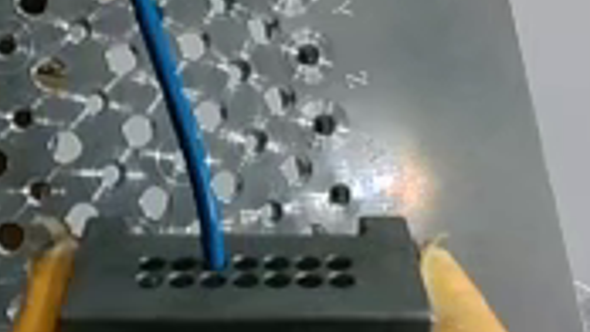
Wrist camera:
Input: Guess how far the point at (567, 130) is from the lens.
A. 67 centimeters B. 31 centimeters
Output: B.
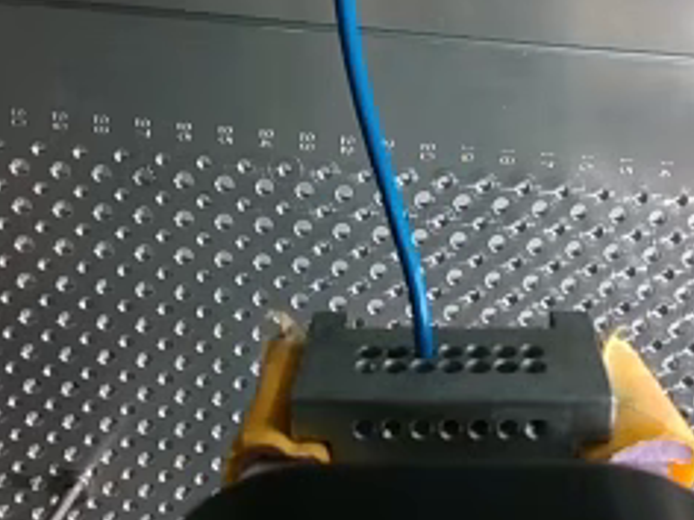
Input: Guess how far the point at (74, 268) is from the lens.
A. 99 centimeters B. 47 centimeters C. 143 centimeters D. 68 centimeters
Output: B.
